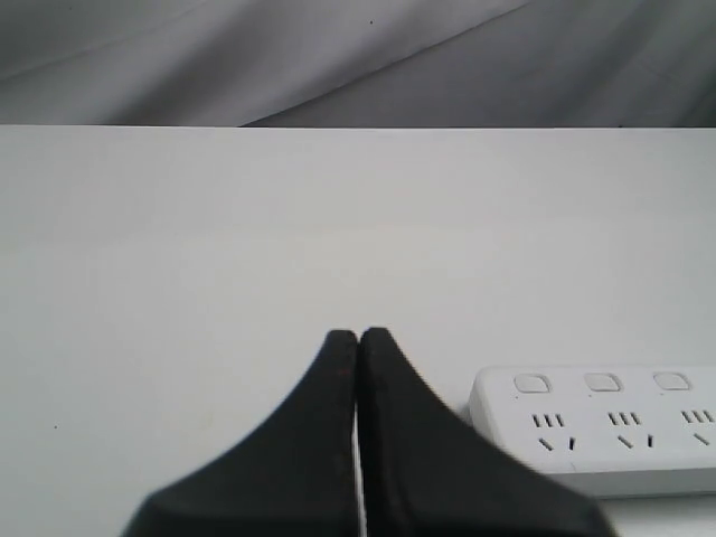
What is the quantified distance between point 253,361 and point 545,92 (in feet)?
2.525

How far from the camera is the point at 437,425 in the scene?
78mm

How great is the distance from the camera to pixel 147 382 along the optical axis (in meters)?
0.340

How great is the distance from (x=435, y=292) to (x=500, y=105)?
611 millimetres

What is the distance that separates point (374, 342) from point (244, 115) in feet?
2.642

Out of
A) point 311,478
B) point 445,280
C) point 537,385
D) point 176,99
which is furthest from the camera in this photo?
point 176,99

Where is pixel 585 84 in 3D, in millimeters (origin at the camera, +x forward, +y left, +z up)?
(937, -387, 268)

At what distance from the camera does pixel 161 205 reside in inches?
20.12

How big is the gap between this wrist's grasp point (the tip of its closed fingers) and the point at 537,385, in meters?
0.212

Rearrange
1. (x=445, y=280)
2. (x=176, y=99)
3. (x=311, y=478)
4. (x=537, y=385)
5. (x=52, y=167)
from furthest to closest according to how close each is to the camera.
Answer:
(x=176, y=99), (x=52, y=167), (x=445, y=280), (x=537, y=385), (x=311, y=478)

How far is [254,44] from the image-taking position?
2.627ft

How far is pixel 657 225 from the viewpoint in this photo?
0.507 metres

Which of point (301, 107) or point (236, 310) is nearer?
point (236, 310)

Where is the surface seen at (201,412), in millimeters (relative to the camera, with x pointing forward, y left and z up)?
(323, 90, -98)

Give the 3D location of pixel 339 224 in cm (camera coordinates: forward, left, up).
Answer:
(49.3, 1.5, 1.7)

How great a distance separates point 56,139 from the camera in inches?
24.40

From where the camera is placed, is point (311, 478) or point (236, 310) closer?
point (311, 478)

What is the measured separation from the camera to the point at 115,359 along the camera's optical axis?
35.4 centimetres

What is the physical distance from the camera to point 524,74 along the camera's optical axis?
909 mm

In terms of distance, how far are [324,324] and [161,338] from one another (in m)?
0.109

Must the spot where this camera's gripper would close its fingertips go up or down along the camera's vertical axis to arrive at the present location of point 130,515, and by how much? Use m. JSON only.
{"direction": "down", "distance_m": 0.101}

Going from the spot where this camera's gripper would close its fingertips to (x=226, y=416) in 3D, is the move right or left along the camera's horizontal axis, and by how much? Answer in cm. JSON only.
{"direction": "left", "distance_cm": 7.7}

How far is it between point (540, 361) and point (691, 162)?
15.63 inches

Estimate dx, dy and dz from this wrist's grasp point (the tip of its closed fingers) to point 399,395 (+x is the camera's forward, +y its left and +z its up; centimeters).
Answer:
(-3.3, -0.5, 0.8)

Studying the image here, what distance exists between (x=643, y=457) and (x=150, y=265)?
1.163ft

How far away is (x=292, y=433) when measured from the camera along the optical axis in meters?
0.075

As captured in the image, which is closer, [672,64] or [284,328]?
[284,328]
